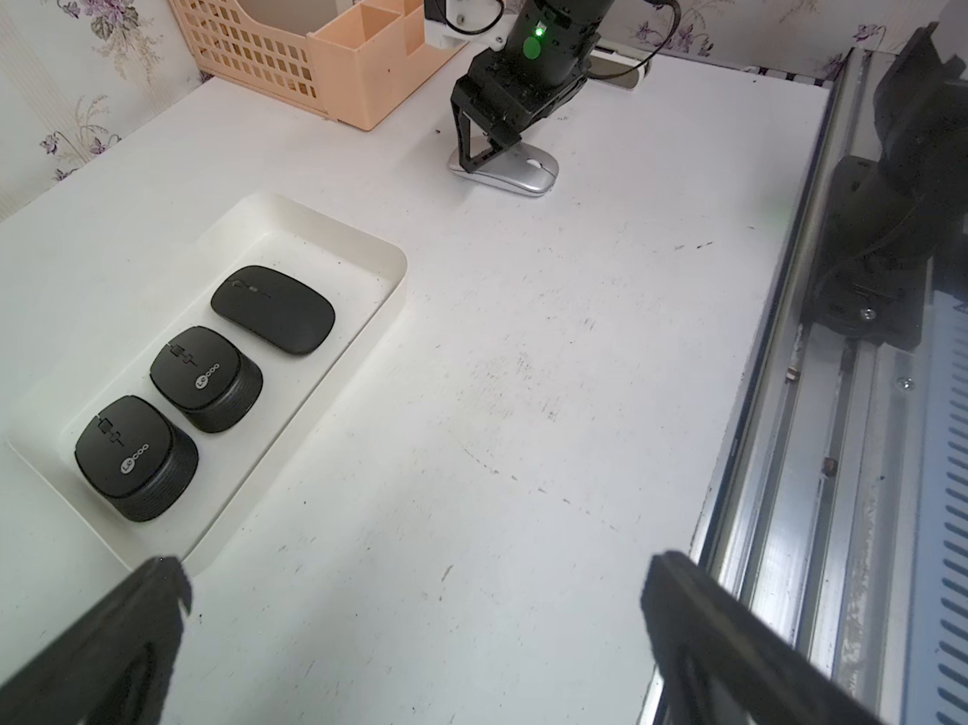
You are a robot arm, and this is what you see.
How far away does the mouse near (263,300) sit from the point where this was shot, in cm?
I'd say 40.1 cm.
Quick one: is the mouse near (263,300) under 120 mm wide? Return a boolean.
true
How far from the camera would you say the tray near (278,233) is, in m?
Around 0.477 m.
